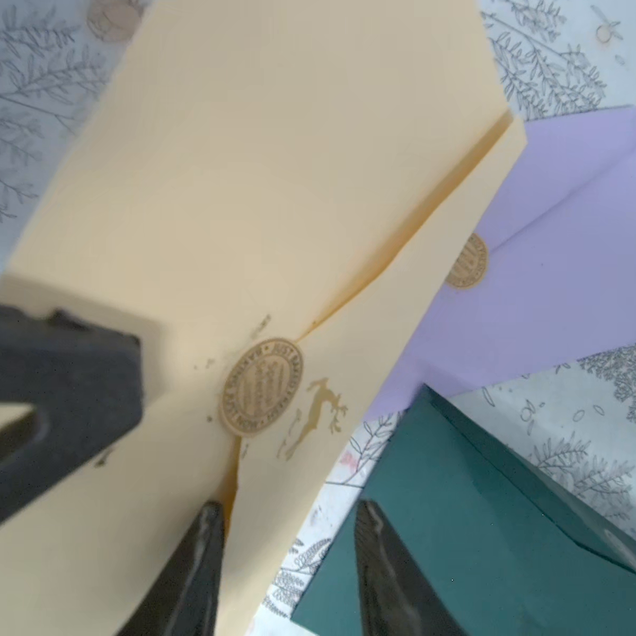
Q: From which side should air be blown at the green envelope at pixel (526,564) to move it toward the photo's middle, left or right?
A: right
Q: As a shutter curtain closes across the frame starting from the right, which is hidden last, the purple envelope at pixel (568,297) or the seal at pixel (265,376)?
A: the seal
Q: From the camera's view, would pushing the seal on its right side make it slide toward the purple envelope at pixel (568,297)?
A: no
Q: Scanning upward from the bottom edge of the image, which of the green envelope at pixel (526,564) or the seal do you hit last?
A: the seal
